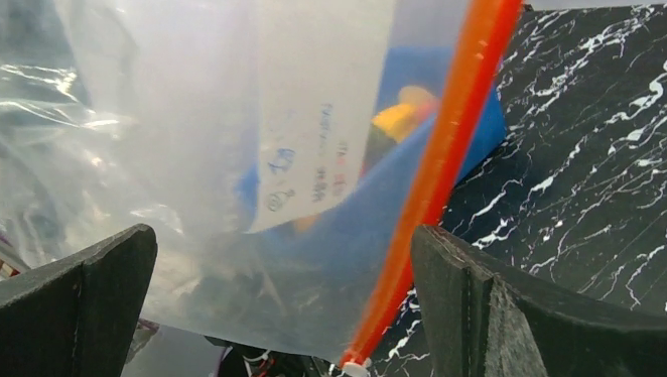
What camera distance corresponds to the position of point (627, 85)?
0.580 metres

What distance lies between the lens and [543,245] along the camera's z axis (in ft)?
1.574

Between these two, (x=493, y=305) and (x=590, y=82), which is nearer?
(x=493, y=305)

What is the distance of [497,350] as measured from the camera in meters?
0.088

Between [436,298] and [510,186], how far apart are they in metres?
0.483

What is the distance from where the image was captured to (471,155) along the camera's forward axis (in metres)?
0.611

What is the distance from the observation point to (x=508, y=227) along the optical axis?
0.525 meters

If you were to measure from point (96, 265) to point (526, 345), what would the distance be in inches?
3.72

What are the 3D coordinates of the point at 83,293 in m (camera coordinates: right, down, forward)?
(-0.055, 0.023, 0.093)

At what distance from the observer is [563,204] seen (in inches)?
19.82

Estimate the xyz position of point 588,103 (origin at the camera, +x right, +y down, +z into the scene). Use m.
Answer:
(0.337, -0.113, 0.595)

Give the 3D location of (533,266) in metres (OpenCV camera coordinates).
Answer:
(0.208, 0.081, 0.469)

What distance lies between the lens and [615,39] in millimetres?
661

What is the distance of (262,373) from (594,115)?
1.786 feet

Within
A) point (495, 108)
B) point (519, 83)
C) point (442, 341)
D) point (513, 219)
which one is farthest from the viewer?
point (519, 83)

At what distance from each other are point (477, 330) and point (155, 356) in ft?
2.598

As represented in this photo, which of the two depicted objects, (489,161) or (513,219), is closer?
(513,219)

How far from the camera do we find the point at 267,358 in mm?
583

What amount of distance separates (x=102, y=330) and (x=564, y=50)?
783 mm

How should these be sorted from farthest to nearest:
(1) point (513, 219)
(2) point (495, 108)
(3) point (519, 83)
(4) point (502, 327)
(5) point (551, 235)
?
(3) point (519, 83) → (2) point (495, 108) → (1) point (513, 219) → (5) point (551, 235) → (4) point (502, 327)

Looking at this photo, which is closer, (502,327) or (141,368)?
(502,327)

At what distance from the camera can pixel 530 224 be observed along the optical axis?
510 mm

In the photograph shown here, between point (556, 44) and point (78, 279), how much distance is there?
81.0 cm
